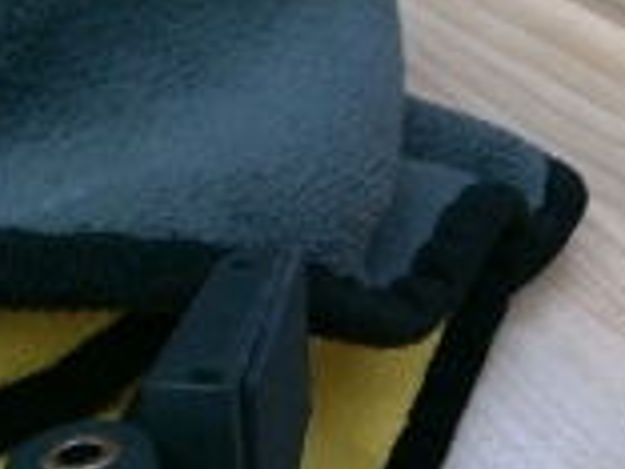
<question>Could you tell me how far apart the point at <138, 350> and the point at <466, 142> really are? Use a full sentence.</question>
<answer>Going straight from the point at <138, 350> to the point at <466, 142> covers 0.079 m.</answer>
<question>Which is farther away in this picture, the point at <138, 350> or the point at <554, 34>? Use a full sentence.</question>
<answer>Of the point at <138, 350> and the point at <554, 34>, the more remote from the camera is the point at <554, 34>.</answer>
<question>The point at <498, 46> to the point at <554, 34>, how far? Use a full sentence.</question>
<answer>Measured point to point, the point at <498, 46> and the point at <554, 34> are 0.017 m apart.</answer>
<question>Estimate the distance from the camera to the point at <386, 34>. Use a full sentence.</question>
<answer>Judging by eye, the point at <386, 34> is 0.160 m from the camera.</answer>
